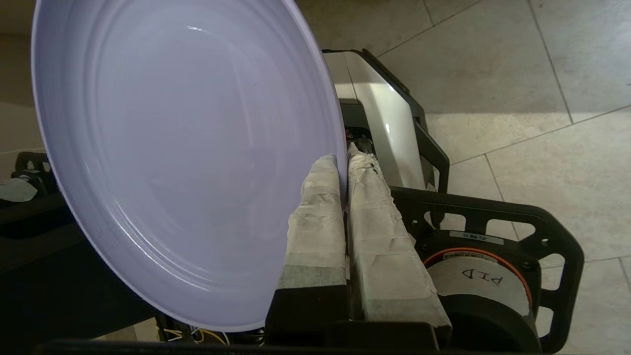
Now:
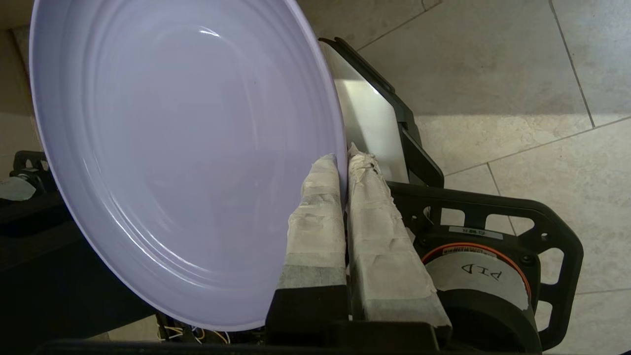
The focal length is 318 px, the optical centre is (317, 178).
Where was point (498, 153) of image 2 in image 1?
[494, 145]
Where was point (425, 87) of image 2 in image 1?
[433, 90]
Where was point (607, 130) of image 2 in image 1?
[583, 126]
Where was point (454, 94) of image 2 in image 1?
[457, 96]
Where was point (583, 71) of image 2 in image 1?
[563, 77]
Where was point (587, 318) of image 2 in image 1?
hidden
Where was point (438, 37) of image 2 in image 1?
[443, 48]
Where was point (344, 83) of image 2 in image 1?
[370, 85]
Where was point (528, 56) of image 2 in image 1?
[518, 64]
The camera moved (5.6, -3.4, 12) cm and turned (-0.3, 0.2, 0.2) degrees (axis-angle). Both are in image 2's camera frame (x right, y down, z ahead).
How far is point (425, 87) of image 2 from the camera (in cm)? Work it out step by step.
In image 1: (433, 90)
Lens distortion: small
Without the rotation = (433, 90) rotated by (0.3, -0.2, -0.2) degrees = (432, 88)
Disparity in x = 432 - 425 = 7 px, too small to triangulate
Depth by eye ~ 65.1 cm
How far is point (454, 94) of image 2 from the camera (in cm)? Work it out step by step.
In image 1: (457, 96)
Lens distortion: small
Without the rotation = (457, 96) rotated by (0.3, -0.2, -0.2) degrees = (456, 94)
Disparity in x = 456 - 454 = 2 px, too small to triangulate
Depth by eye ~ 63.3 cm
